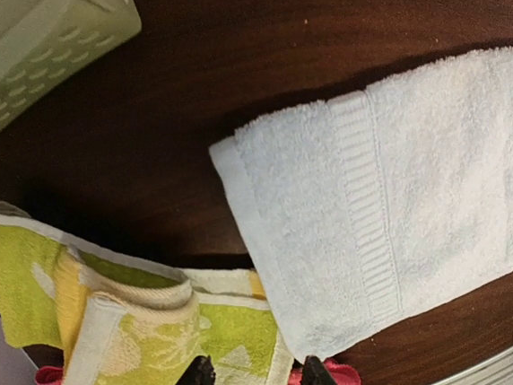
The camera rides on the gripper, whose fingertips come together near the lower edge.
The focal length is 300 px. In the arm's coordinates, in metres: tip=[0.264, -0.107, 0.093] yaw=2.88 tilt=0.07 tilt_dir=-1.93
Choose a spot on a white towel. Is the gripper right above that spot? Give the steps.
White towel: pixel (381, 200)
Going straight down, the gripper lands at: (254, 262)
Error right in the image ≈ 0.073 m
Error up in the image ≈ 0.034 m
Image right, in the arm's axes = (cos(yaw), sin(yaw)) = (cos(2.88), sin(2.88)) = (-0.966, 0.259)
Image up, in the arm's axes = (-sin(yaw), cos(yaw)) = (-0.259, -0.966)
Move = error right × image right + error up × image up = 0.073 × (-0.966, 0.259) + 0.034 × (-0.259, -0.966) = (-0.079, -0.014) m
New position = tip + move = (0.264, -0.107) + (-0.079, -0.014) = (0.185, -0.121) m
Length of the move = √((-0.079)² + (-0.014)²) = 0.080 m
Lined up (within 0.02 m)? 0.080 ≥ 0.02, so no
